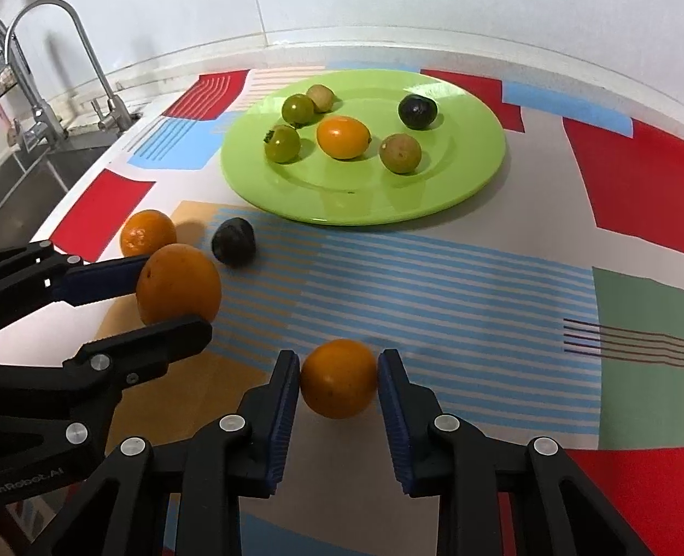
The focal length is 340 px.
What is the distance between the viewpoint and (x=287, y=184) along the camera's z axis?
0.21 meters

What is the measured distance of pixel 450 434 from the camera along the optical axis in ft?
0.24

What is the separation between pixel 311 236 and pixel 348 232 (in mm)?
22

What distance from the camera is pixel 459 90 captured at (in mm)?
251

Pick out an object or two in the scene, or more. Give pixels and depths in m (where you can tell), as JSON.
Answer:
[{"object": "green plate", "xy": [470, 191], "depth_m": 0.179}, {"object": "steel sink", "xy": [0, 194]}]

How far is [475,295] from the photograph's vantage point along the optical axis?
0.16 m

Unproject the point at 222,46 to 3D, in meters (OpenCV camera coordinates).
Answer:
(-0.153, -0.296, 0.338)

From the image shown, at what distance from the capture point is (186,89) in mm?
389

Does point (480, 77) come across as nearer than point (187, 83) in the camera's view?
Yes

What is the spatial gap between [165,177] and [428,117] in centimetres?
22.7

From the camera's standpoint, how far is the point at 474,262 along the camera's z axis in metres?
0.17

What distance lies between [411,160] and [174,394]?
192 mm

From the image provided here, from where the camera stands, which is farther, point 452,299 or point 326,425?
point 452,299

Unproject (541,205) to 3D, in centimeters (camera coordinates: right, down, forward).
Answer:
(13.4, -4.8, 19.4)

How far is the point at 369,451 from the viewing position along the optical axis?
0.13 meters

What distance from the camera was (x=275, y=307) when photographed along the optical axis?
0.567 ft

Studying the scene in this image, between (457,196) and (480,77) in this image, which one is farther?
(480,77)

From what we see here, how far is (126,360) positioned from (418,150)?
193 millimetres
